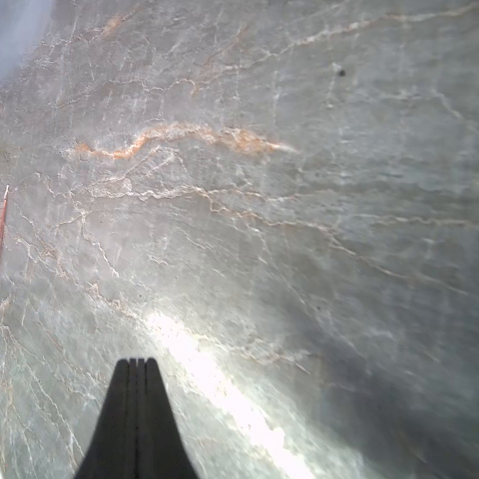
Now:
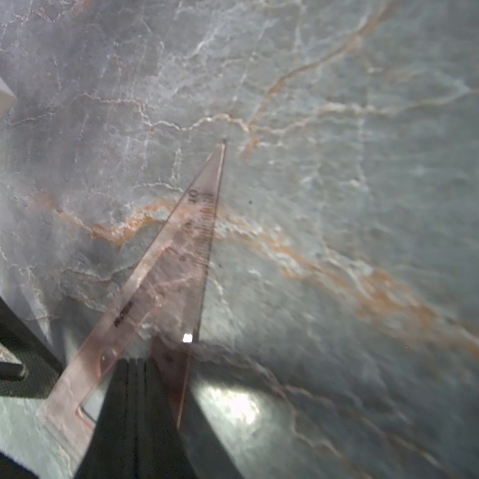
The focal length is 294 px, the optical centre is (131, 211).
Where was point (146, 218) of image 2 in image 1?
[145, 138]
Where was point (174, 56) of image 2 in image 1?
[160, 54]
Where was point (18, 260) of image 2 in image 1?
[62, 189]
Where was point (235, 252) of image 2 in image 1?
[188, 141]
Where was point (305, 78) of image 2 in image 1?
[218, 57]
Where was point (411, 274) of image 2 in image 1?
[253, 128]
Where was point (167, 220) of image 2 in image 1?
[156, 136]
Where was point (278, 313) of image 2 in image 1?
[206, 162]
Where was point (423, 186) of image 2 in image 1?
[258, 93]
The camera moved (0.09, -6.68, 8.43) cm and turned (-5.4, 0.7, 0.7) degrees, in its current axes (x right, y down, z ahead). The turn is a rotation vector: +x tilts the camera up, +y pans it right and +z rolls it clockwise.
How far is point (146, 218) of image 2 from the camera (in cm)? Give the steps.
Match in image 1: (145, 138)
Lens distortion: small
Corrected for the turn = (145, 138) rotated by (5.4, -0.7, -0.7) degrees = (141, 108)
Disparity in y = 108 - 218 = -110 px
Pixels from centre = 108 - 211 = -103 px
Depth = (focal length * move down - pixels from centre * move ahead) / disparity = (294 * (-6.68) - (-103) * 8.43) / (-110) = (-1963.92 - (-868.29)) / (-110) = -1095.63 / (-110) = 10.0 cm
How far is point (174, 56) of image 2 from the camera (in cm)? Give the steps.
Match in image 1: (160, 54)
Lens distortion: small, but non-square pixels can throw off triangulation
Depth: about 10.8 cm
